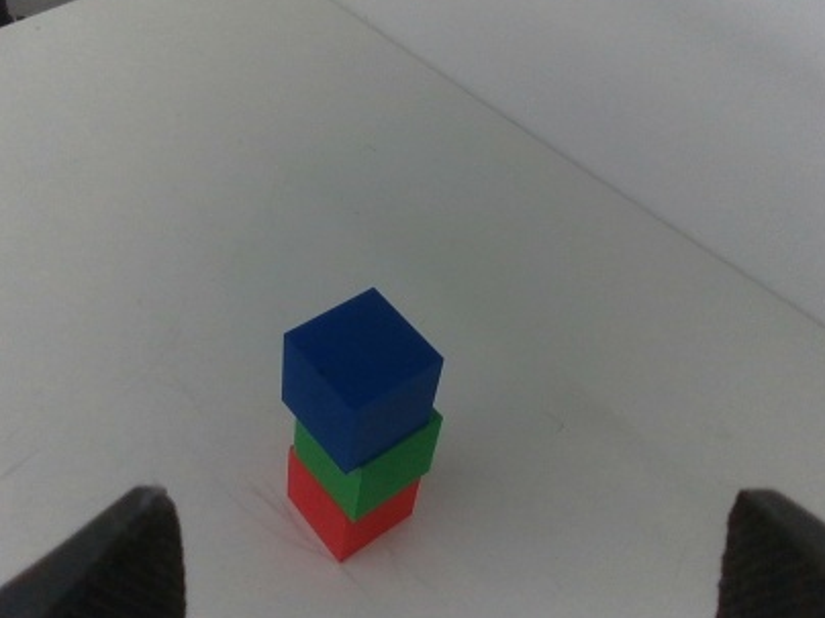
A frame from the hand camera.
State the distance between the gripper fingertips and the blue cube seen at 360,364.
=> 276 millimeters
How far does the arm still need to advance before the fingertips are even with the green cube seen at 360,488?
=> 267 millimeters
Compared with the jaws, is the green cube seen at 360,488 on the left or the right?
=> left
